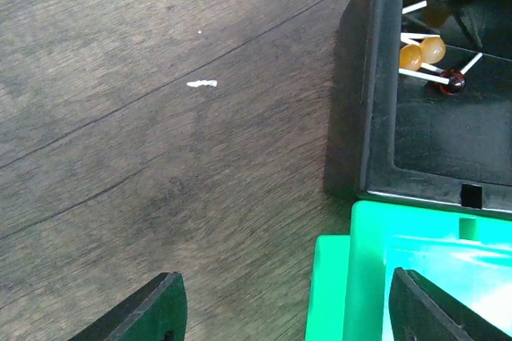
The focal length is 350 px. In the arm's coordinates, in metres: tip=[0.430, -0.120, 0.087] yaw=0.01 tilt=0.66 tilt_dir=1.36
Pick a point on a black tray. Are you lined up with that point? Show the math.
Black tray: pixel (482, 148)
Going straight down, the gripper lands at: (262, 269)
Error right in the picture ≈ 0.126 m
Error up in the picture ≈ 0.064 m
Picture right, in the arm's axes = (cos(yaw), sin(yaw)) = (cos(0.01), sin(0.01)) = (1.000, 0.010)
Picture up, in the arm's axes = (-sin(yaw), cos(yaw)) = (-0.010, 1.000)
Move = error right * picture right + error up * picture up = 0.126 * (1.000, 0.010) + 0.064 * (-0.010, 1.000) = (0.125, 0.065) m
Target = tip + move = (0.430, -0.120) + (0.125, 0.065) = (0.555, -0.055) m
Distance to move = sqrt(0.125^2 + 0.065^2) = 0.141 m
Lined up (within 0.02 m)? 0.141 >= 0.02, so no
